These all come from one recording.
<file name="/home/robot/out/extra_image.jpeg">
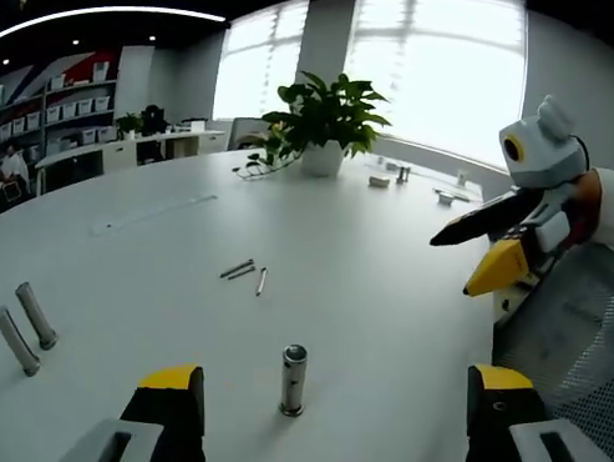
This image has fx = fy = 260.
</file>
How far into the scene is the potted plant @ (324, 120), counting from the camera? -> roughly 78 cm
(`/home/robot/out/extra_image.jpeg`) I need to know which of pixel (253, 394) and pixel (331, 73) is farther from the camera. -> pixel (331, 73)
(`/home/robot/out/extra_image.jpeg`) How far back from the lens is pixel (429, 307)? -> roughly 28 cm
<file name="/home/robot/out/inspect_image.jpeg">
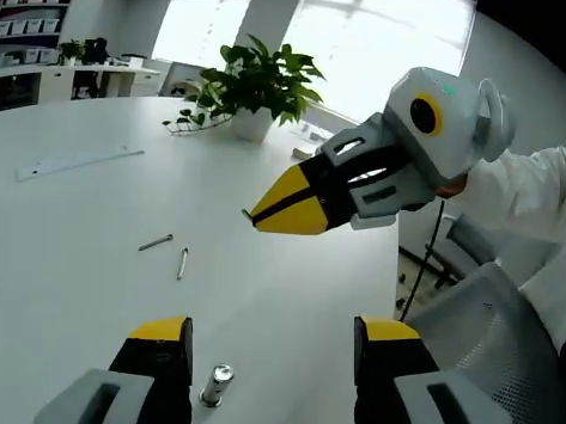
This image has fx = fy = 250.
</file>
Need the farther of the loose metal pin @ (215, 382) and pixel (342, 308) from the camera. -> pixel (342, 308)
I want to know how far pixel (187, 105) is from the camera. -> roughly 104 cm
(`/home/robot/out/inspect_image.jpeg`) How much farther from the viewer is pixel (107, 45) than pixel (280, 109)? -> roughly 260 cm
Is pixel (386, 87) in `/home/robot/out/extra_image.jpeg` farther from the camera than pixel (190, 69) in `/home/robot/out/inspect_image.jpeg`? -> yep
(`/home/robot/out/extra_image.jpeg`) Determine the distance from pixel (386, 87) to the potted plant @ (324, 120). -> roughly 191 cm
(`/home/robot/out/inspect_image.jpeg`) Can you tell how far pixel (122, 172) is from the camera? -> roughly 38 cm
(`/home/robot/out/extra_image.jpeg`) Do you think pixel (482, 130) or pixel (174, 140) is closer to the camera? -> pixel (482, 130)
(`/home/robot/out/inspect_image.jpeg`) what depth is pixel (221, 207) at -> roughly 41 cm
